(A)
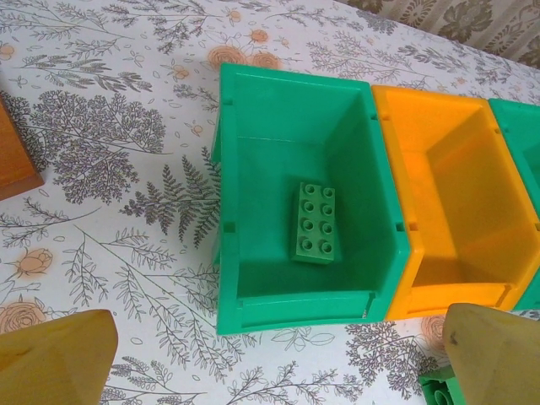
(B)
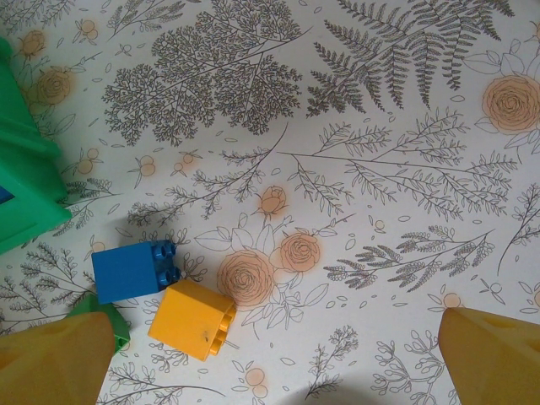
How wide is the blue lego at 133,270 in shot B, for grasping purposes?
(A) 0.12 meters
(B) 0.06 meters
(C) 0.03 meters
(C) 0.03 meters
